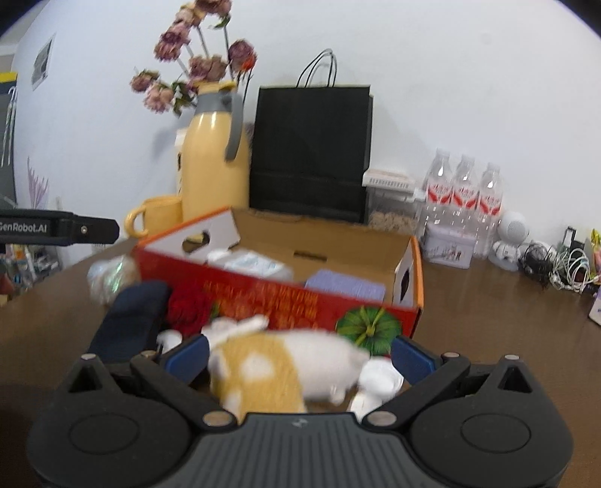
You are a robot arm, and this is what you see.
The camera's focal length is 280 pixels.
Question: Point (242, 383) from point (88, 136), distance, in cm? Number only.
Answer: 135

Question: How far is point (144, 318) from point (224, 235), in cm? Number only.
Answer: 28

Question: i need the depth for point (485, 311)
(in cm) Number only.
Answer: 35

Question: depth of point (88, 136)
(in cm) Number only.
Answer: 87

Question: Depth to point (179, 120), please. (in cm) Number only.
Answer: 72

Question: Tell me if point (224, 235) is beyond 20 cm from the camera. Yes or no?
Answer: Yes.

